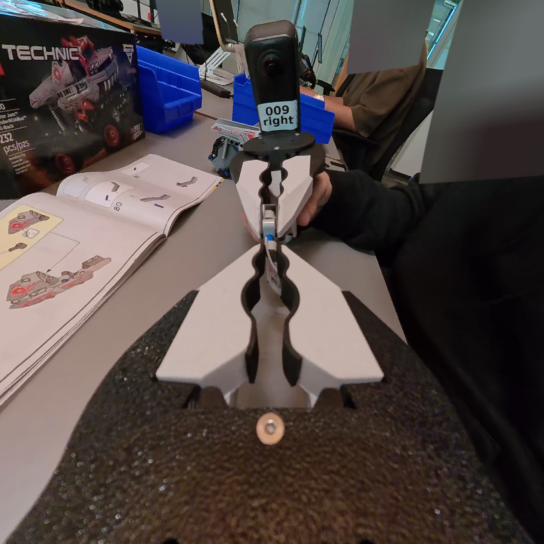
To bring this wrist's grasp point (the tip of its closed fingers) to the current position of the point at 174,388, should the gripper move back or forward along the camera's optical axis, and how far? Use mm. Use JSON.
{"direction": "back", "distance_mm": 91}

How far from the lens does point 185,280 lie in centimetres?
22.5

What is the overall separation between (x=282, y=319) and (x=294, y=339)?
0.15 m

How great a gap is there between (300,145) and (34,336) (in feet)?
0.86

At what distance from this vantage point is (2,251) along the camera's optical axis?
0.619ft

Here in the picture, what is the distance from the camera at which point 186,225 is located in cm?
28.4

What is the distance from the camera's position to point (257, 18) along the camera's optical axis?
464.1cm

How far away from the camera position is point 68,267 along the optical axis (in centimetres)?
19.5

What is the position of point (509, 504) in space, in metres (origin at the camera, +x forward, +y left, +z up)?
(0.177, -0.184, -0.180)

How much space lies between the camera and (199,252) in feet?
0.84

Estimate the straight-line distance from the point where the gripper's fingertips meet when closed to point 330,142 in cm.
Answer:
83.9

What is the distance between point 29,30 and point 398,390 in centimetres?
38.6

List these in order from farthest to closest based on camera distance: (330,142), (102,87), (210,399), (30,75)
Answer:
(330,142), (102,87), (30,75), (210,399)

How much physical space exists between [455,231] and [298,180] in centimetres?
22.2

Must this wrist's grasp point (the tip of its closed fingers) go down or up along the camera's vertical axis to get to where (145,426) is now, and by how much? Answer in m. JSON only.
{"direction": "down", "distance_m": 0.051}

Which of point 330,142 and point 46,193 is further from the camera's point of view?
point 330,142

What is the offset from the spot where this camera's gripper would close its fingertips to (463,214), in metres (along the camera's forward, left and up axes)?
(0.119, -0.228, 0.054)

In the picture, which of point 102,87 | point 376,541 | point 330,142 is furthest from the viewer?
point 330,142

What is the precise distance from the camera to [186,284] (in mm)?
221

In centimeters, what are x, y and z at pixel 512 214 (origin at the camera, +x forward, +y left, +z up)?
(22.5, -23.7, 5.7)

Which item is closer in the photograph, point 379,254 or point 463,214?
point 463,214

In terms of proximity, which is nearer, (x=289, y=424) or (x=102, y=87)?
(x=289, y=424)

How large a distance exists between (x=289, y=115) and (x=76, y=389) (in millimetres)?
291

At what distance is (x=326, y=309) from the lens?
0.09 meters

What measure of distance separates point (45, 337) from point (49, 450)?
0.07m

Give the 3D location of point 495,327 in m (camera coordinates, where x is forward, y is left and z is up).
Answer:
(0.216, -0.211, -0.052)

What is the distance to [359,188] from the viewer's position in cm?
31.7
